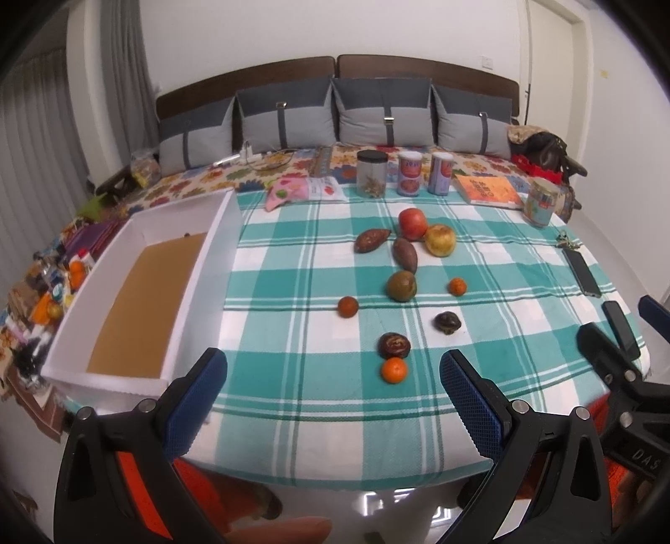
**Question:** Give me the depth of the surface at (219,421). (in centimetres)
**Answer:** 27.7 centimetres

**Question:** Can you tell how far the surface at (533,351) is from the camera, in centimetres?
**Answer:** 30.8 centimetres

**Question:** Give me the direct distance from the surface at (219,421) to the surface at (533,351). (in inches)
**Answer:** 18.7 inches

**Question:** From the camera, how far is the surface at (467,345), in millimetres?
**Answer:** 337 millimetres

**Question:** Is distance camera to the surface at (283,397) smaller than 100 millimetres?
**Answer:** no

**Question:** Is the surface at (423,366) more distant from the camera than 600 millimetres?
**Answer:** no

